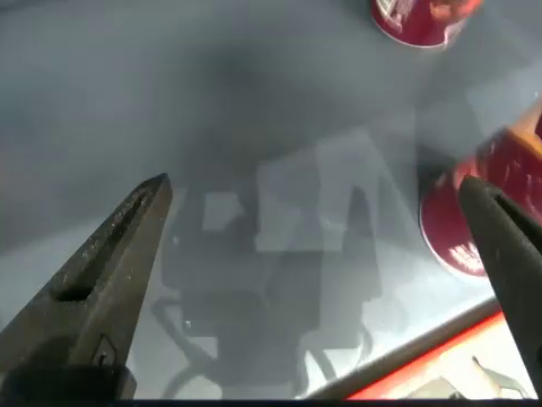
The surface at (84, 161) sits 0.213 m from the camera.
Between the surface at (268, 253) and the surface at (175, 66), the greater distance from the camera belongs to the surface at (175, 66).
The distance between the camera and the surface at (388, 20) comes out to 0.235 m.
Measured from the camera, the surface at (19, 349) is 0.069 m away.
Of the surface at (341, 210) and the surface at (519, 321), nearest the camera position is the surface at (519, 321).
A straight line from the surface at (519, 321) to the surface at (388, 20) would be 0.208 m long.
